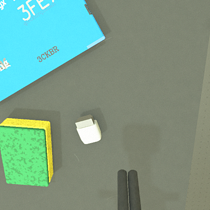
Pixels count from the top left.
line length the point at (198,69) to the plug near (88,129)	146 millimetres
lens-to-sponge near (26,151) distance	259 millimetres
range the sponge near (26,151) to the point at (130,149)	135 millimetres
the plug near (88,129) range from camera	252 millimetres
straight-line distance the point at (156,205) to the point at (35,90)	250 millimetres
